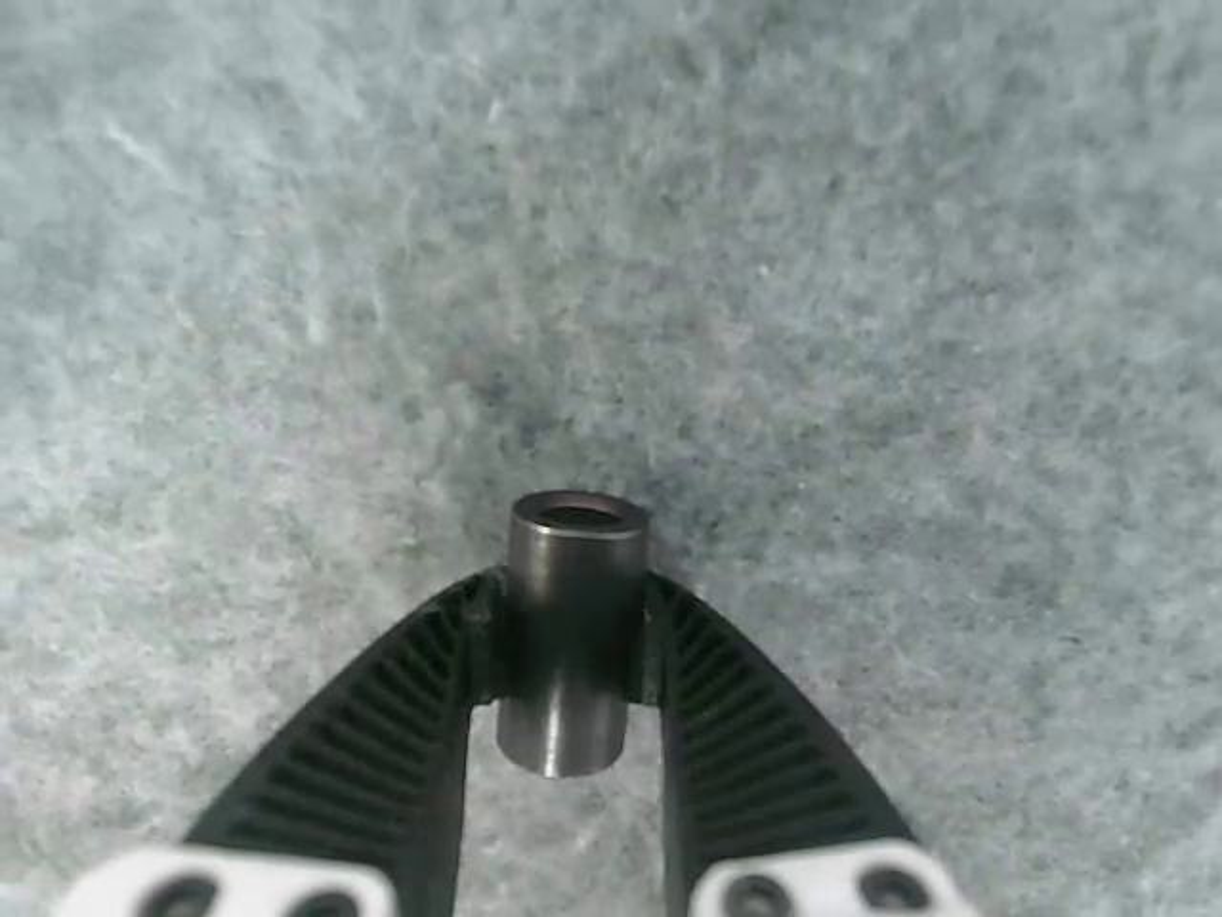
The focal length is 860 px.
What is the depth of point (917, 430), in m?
0.120
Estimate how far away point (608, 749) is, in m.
0.118
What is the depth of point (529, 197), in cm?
11.4
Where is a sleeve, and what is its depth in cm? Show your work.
Pixel: (568, 660)
Edges: (571, 491), (571, 776)
Size in pixels = 776 − 491 = 285 px
Physical size ≈ 3.8 cm
Distance = focal length × physical size ÷ size in pixels = 860 × 3.8 ÷ 285 = 11.5 cm
